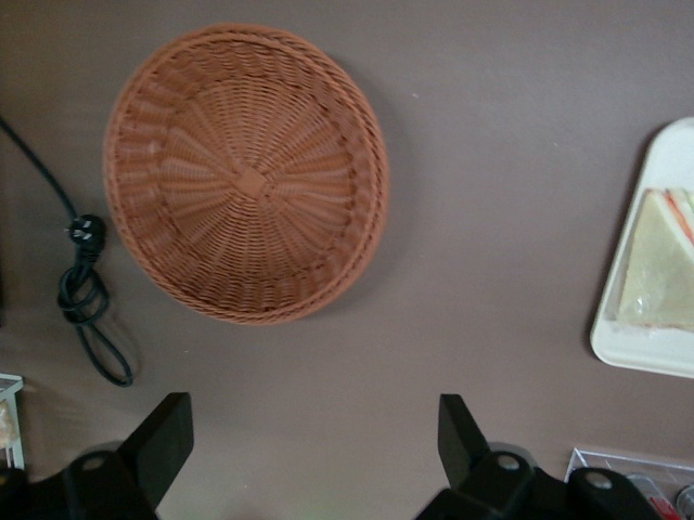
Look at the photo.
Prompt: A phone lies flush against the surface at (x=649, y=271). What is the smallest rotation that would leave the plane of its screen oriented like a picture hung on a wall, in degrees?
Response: 90

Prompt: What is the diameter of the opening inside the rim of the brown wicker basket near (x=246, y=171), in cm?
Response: 27

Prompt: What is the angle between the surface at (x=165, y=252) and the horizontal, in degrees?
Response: 60

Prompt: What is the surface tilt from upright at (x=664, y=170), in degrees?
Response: 86

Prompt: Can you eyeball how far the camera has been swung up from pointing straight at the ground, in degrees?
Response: 16

